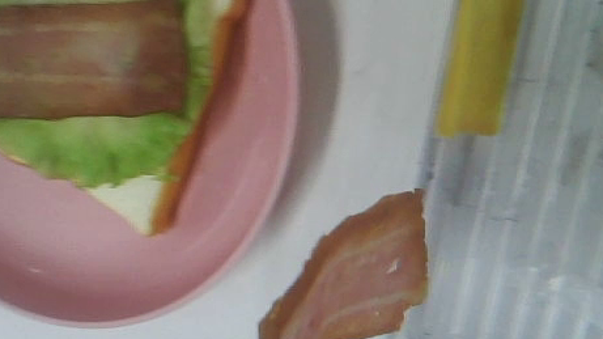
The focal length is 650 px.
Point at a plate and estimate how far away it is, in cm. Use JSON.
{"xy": [25, 236], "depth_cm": 31.4}
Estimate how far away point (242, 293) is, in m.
0.30
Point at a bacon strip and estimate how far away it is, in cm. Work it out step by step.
Pixel: (80, 59)
Edge pixels: (41, 5), (47, 117)
Size in the image = √((47 - 41)² + (117 - 5)²) = 112 px
Real size ≈ 4.3 cm
Depth = focal length · real size / size in the image = 650 · 4.3 / 112 = 25.0 cm
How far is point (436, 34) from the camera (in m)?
0.25
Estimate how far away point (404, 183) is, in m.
0.27
